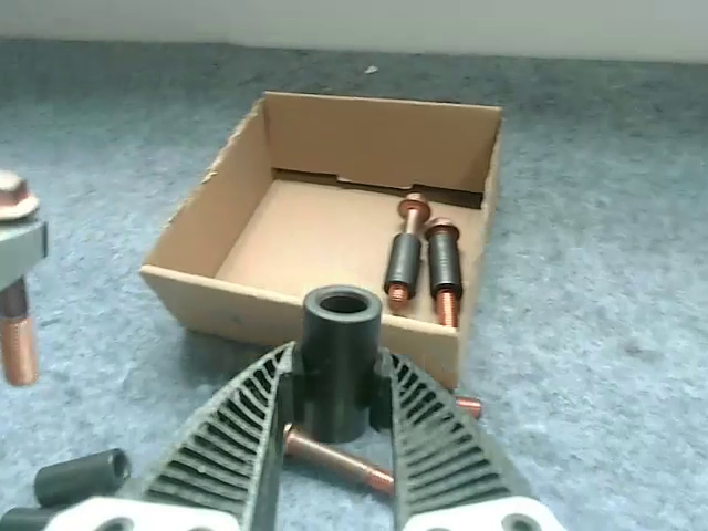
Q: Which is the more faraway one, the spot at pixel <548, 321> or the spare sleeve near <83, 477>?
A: The spot at pixel <548, 321>, by depth.
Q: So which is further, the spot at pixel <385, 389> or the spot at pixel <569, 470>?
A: Farther: the spot at pixel <569, 470>
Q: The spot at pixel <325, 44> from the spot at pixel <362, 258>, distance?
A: Estimated: 26.3 centimetres.
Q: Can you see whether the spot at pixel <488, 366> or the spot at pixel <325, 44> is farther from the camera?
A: My answer is the spot at pixel <325, 44>.
